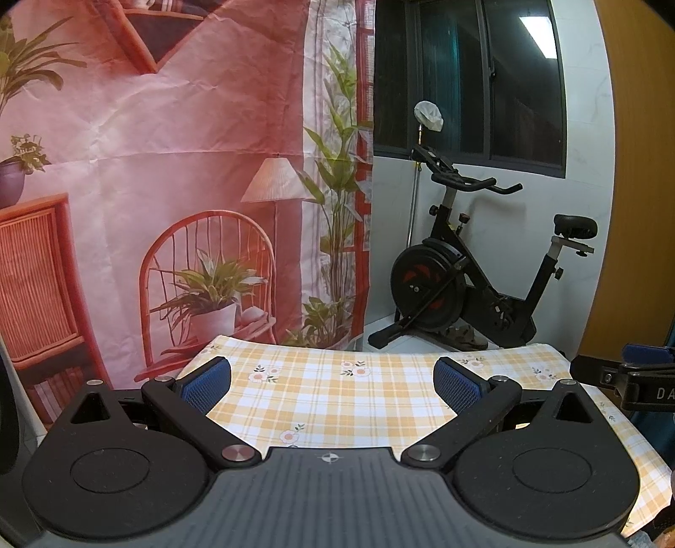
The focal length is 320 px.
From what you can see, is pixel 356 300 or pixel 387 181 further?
pixel 387 181

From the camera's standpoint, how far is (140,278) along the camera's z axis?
1.933 feet

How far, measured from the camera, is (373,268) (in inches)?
70.58

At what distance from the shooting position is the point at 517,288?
57.29 inches

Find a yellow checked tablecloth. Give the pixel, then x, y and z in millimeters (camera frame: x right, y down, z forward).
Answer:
(337, 392), at (14, 203, 578)

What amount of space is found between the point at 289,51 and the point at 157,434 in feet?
3.15

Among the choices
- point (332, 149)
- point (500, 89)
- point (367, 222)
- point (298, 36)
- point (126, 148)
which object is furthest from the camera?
point (500, 89)

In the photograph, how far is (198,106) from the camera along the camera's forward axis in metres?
0.58

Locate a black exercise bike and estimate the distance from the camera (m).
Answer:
[472,269], 1.398 m

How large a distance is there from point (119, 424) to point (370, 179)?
1.21 meters

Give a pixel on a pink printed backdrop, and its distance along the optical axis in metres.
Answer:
(168,168), 0.577 metres

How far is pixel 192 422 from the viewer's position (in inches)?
2.81

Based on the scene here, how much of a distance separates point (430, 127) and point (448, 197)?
1.987 feet

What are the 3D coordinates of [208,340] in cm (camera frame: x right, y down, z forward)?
(-31.6, 14.3, 77.1)

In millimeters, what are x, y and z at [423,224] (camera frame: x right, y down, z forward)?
(569, -375, 1849)

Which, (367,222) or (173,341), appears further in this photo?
(367,222)

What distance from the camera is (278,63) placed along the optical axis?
2.304 feet

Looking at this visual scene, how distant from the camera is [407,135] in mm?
1837

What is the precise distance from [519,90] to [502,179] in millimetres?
565

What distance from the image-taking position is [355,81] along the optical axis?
0.96m
